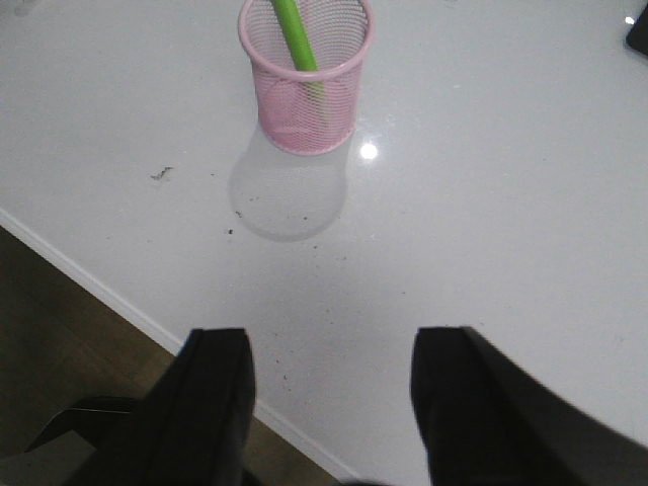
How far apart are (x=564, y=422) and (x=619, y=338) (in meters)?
0.325

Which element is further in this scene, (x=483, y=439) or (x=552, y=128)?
(x=552, y=128)

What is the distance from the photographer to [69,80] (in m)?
0.429

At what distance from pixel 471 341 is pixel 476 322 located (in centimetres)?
26.4

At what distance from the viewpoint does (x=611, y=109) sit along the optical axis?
0.430 meters

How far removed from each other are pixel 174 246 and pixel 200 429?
30.3cm

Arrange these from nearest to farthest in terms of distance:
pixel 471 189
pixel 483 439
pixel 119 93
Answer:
1. pixel 483 439
2. pixel 471 189
3. pixel 119 93

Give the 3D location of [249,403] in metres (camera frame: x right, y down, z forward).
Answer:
(-0.015, 0.037, 0.108)

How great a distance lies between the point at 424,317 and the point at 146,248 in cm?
20.9

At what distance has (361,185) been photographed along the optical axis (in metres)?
0.395

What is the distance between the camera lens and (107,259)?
36.6cm

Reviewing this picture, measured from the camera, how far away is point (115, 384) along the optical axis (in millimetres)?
967

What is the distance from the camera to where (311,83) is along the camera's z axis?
1.060ft

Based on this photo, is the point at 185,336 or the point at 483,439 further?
the point at 185,336

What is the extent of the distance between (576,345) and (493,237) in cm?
9.3

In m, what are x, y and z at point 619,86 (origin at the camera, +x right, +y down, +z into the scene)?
(0.261, -0.127, 0.440)

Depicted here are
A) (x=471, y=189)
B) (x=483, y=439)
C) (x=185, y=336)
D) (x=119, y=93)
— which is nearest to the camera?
(x=483, y=439)

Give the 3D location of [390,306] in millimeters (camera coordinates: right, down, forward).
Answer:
(50, 54, 357)

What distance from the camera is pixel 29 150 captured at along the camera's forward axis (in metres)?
0.401

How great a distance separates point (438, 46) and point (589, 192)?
182 mm

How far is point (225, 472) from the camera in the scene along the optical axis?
82 mm

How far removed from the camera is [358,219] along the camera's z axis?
384 millimetres

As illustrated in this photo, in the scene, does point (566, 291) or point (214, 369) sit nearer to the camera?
point (214, 369)
